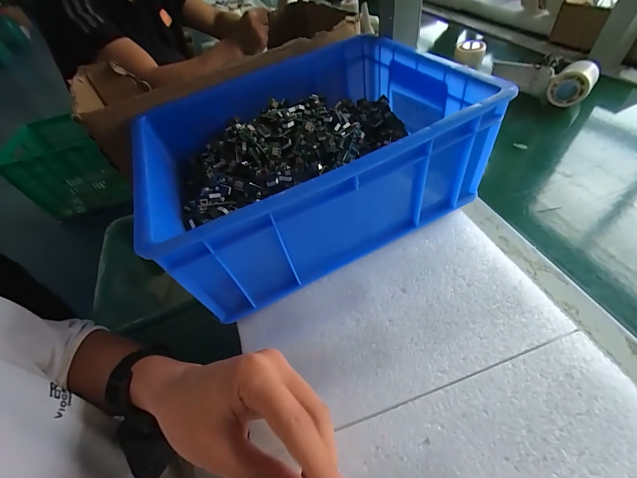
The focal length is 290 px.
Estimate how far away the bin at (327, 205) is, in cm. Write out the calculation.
Opposite edges: (140, 256), (499, 79)
True size ≈ 48.0 cm
Size in pixels = √((499 − 140)² + (256 − 79)²) = 400 px
Depth = focal length × true size / size in pixels = 290 × 48.0 / 400 = 34.8 cm
